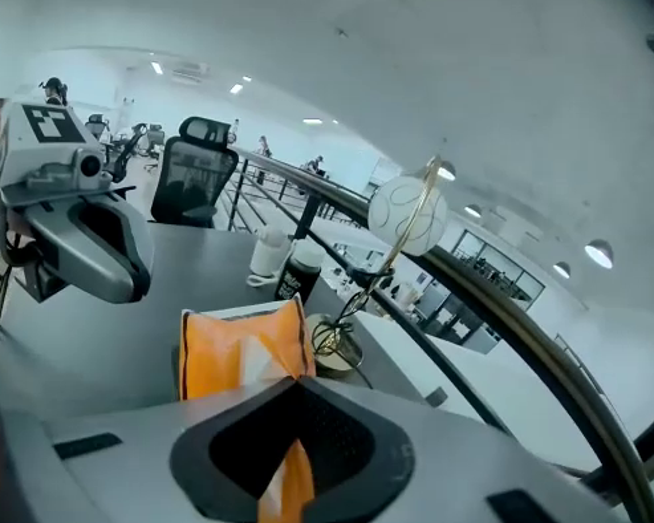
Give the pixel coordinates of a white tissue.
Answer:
(260, 363)

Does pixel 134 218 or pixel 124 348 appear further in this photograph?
pixel 124 348

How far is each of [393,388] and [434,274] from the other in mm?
301

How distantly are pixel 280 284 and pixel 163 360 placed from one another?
277mm

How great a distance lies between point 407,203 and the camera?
265 millimetres

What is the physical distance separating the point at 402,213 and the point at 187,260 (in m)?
0.495

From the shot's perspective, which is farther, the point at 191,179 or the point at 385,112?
the point at 385,112

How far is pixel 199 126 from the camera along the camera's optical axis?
3.240ft

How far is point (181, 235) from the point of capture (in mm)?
531

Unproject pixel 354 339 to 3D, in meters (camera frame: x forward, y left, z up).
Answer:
(0.424, -0.064, -0.170)

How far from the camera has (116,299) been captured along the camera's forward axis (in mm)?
82

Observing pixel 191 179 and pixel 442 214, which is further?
pixel 191 179

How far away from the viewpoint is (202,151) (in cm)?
102.8

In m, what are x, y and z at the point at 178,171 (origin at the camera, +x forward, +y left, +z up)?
(1.012, 0.898, 0.586)

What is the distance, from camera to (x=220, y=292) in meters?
0.406

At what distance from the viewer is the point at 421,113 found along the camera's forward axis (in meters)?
3.379

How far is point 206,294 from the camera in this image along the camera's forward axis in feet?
1.249

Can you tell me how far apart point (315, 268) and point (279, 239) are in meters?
0.140
